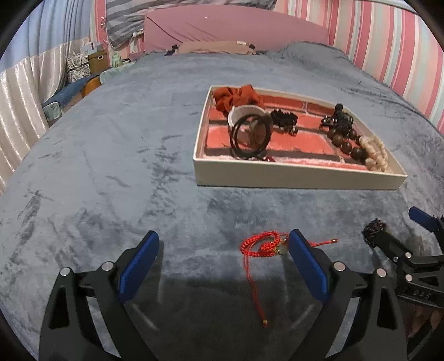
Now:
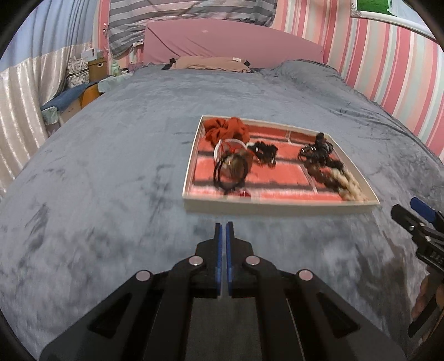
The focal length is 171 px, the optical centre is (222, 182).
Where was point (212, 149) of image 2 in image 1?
[225, 117]
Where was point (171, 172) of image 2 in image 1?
[179, 141]
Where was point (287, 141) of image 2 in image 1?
[305, 112]
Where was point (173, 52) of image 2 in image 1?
[175, 39]
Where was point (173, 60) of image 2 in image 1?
[176, 46]
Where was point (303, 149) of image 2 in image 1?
[324, 120]
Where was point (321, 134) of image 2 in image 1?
[340, 105]
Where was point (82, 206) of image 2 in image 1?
[76, 187]
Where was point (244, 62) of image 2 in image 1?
[249, 45]
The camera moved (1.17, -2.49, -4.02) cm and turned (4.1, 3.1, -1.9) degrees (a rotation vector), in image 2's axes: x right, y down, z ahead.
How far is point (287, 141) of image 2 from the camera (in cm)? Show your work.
Match in image 1: (305, 112)
Lens distortion: too large to triangulate
Estimated depth ≈ 37.9 cm
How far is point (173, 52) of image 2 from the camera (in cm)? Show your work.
Match in image 1: (175, 39)
Lens distortion: too large to triangulate
Estimated depth ≈ 128.6 cm
